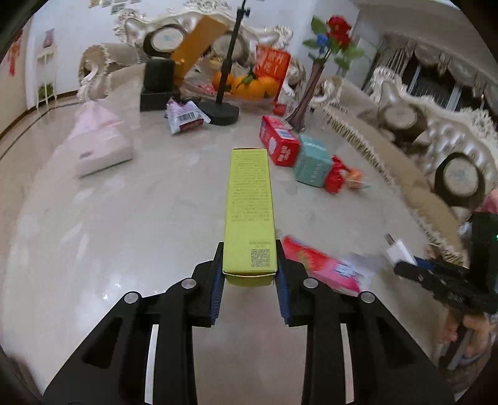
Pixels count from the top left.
### Is the width of the yellow-green carton located at (251, 211) larger than 0.48 in?
yes

### In the image, is the purple-and-white packet located at (185, 116) down or up with respect to the yellow-green carton located at (251, 211)?
up

### quick depth q: does the purple-and-white packet located at (185, 116) need to go farther from the cam or closer to the cam to get to the yellow-green carton located at (251, 211)?
closer

